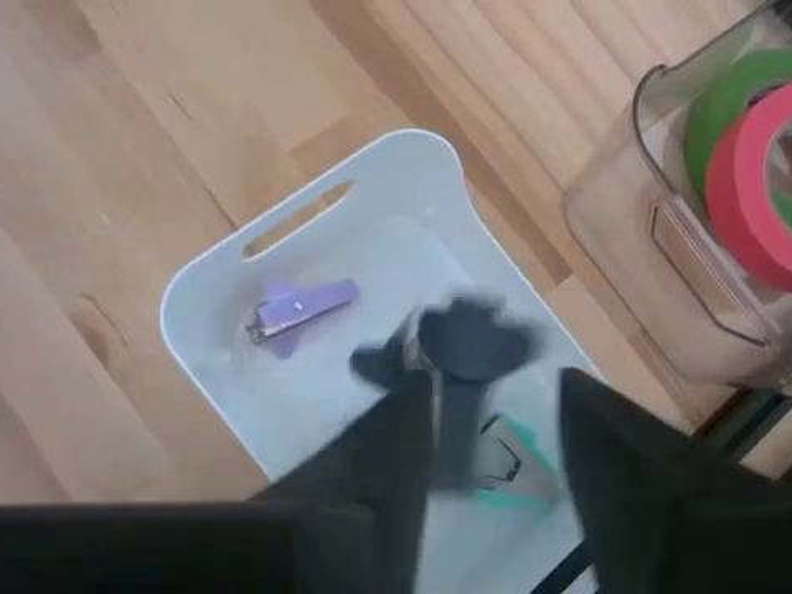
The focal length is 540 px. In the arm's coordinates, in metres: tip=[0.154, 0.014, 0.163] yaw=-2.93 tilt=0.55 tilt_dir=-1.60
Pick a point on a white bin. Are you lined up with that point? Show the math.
White bin: pixel (221, 282)
Spot straight below the gripper: (420, 392)
Offset right in the image ~ -0.089 m
Offset up in the image ~ 0.045 m
Image right, in the arm's axes = (cos(yaw), sin(yaw)) = (cos(-2.93), sin(-2.93)) = (-0.978, -0.210)
Image up, in the arm's axes = (-sin(yaw), cos(yaw)) = (0.210, -0.978)
Move = offset right * image right + offset up * image up = -0.089 * (-0.978, -0.210) + 0.045 * (0.210, -0.978) = (0.096, -0.025) m
Goal = tip + move = (0.154, 0.014) + (0.096, -0.025) = (0.250, -0.011) m
Length of the move = sqrt(0.096**2 + (-0.025)**2) = 0.099 m
Lined up (within 0.02 m)? 0.099 >= 0.02, so no
